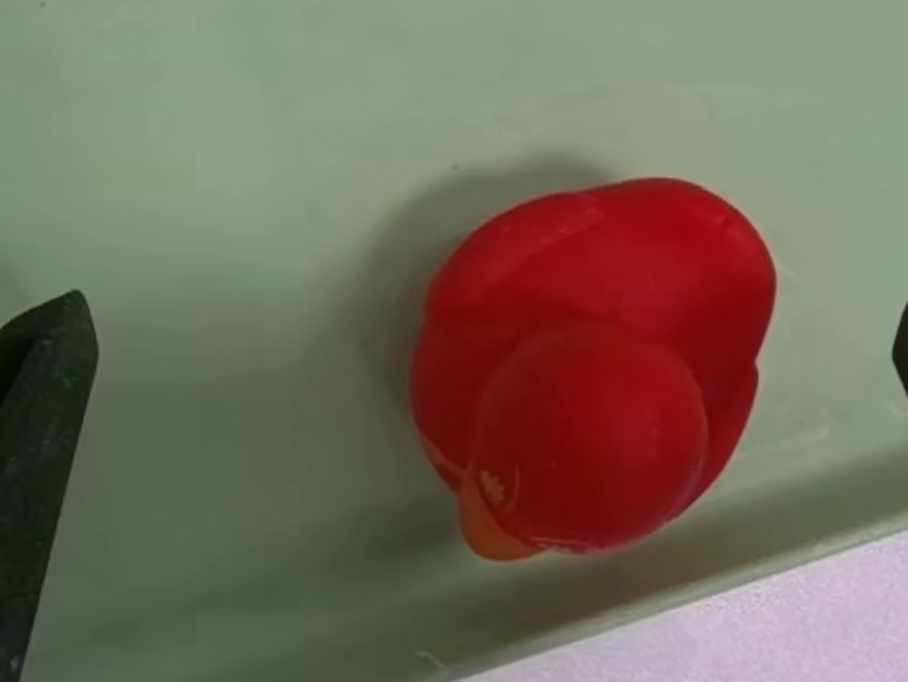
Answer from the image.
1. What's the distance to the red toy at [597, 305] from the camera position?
12.9 cm
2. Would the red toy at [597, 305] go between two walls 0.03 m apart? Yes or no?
No
